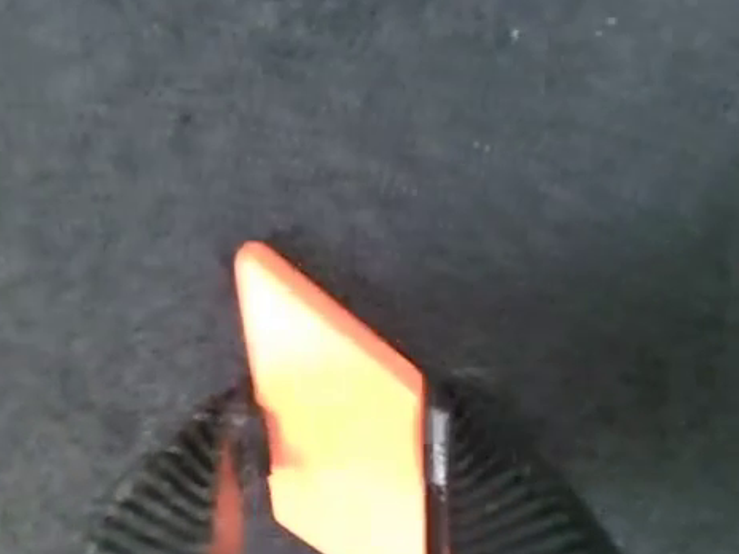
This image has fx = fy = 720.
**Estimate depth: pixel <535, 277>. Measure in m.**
I'd say 0.105 m.

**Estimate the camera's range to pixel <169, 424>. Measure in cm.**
Roughly 11.7 cm.

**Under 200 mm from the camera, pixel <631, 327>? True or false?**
true

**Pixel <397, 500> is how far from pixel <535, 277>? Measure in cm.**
It comes to 4.3 cm.

